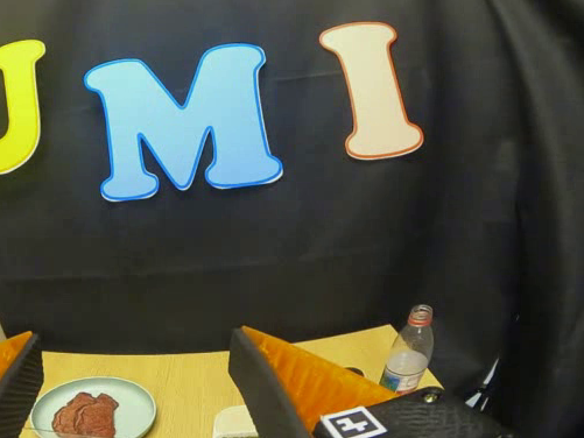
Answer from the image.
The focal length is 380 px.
I want to know how far the surface at column 8, row 122 is from the surface at column 4, row 96. Answer in inches. Format: JSON
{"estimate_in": 2.6}

Judging from the image, how far is the surface at column 182, row 160 from the surface at column 58, row 415? Answer in inches. Format: JSON
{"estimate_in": 21.4}

Estimate the distance from the camera to the surface at column 204, row 354. Answer in inches. Format: JSON
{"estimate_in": 26.7}

For this image, determine the depth of the surface at column 8, row 122. Answer in inches. Format: JSON
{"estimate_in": 21.0}

I want to know how far the surface at column 182, row 160 is from the camera. Answer in inches. Format: JSON
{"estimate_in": 25.2}

